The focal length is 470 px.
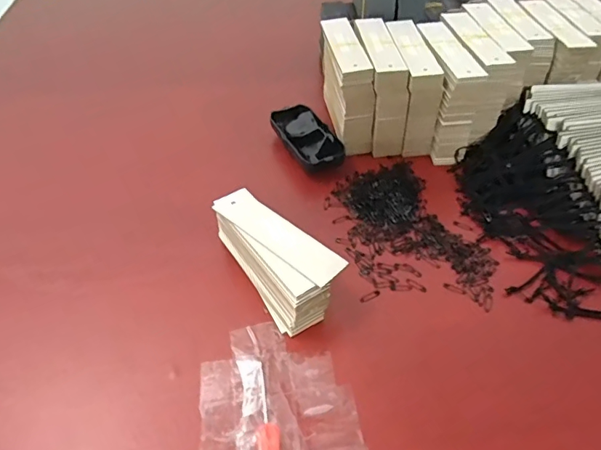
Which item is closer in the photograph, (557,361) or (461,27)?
(557,361)

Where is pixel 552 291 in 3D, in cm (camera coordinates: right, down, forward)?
(21.3, 5.6, 39.8)

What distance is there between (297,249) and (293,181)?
0.521 feet

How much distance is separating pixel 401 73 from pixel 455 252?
18.4 centimetres

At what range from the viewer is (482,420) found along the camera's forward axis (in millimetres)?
336

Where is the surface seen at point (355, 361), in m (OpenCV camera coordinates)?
(0.041, 0.104, 0.357)

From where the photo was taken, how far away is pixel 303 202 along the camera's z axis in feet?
1.600

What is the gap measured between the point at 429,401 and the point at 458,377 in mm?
33

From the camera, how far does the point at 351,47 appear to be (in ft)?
1.642

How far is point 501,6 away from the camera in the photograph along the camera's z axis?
22.62 inches

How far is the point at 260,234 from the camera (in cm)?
37.7

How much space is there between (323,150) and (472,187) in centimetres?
16.0

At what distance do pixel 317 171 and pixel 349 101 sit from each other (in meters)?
0.082

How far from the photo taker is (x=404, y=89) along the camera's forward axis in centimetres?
47.8

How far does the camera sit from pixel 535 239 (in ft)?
1.438

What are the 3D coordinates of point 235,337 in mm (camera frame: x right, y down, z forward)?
(-52, 89, 374)

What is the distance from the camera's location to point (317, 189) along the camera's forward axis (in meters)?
0.499

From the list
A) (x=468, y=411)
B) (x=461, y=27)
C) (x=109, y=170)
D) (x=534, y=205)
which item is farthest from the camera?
(x=109, y=170)

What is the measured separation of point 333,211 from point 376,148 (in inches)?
4.19

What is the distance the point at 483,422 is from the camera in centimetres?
33.6

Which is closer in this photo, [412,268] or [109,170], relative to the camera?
[412,268]

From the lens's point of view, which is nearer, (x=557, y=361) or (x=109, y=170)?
(x=557, y=361)

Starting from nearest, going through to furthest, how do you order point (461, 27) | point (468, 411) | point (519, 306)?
point (468, 411)
point (519, 306)
point (461, 27)
